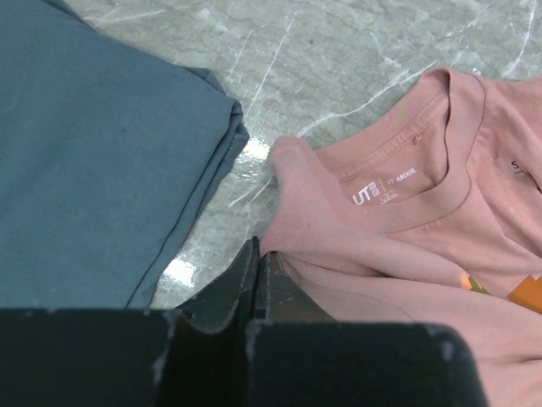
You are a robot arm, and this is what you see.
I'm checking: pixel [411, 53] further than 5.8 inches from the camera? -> yes
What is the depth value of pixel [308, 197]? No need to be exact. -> 8 inches
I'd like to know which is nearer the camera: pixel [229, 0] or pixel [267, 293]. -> pixel [267, 293]
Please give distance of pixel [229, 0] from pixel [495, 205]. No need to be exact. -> 10 inches
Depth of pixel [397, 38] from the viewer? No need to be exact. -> 10 inches
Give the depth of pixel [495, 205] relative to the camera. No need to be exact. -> 10 inches
